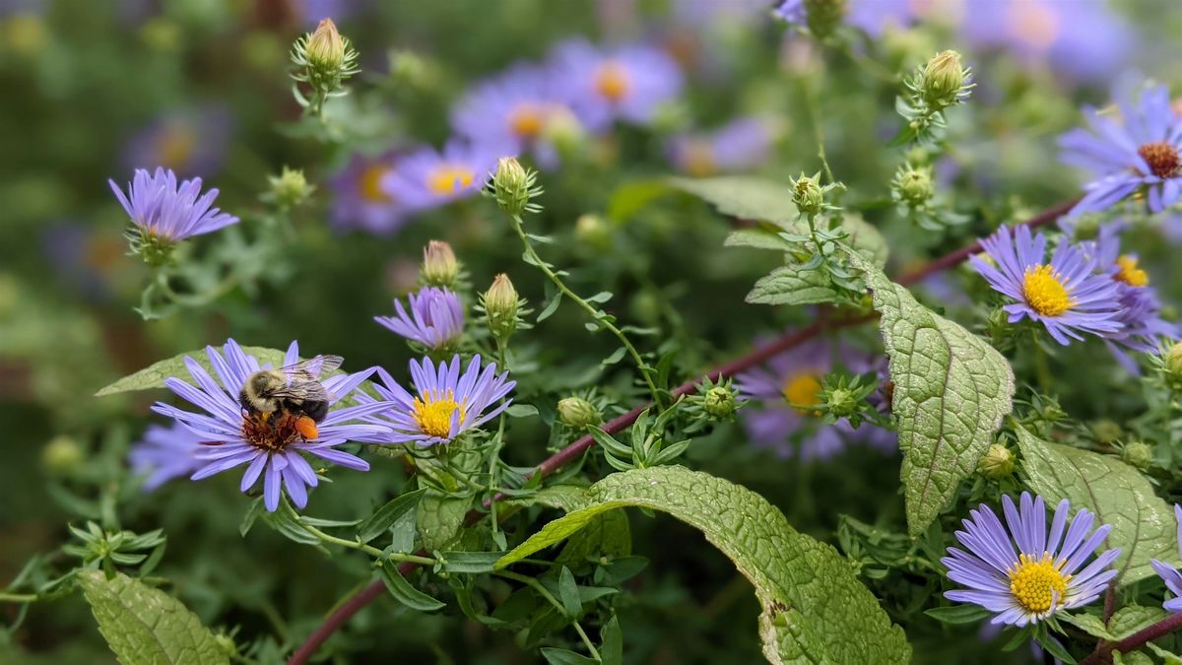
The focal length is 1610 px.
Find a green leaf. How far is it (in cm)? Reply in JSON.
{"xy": [938, 395], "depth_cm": 24.0}
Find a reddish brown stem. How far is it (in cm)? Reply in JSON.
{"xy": [636, 412], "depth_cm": 26.2}
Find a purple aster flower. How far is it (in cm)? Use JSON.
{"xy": [271, 432], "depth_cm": 23.9}
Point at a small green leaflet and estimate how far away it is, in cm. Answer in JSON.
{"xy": [762, 555], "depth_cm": 23.9}
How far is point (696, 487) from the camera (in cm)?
24.0
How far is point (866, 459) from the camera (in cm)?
31.7
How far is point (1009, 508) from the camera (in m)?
0.241
